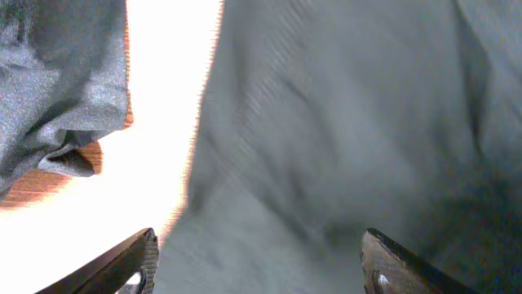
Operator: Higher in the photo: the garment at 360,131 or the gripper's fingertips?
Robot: The garment at 360,131
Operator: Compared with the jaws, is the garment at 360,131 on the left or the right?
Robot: Right
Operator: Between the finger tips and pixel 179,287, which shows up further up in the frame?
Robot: The finger tips
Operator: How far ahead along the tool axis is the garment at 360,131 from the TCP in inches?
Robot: ~3.4 in
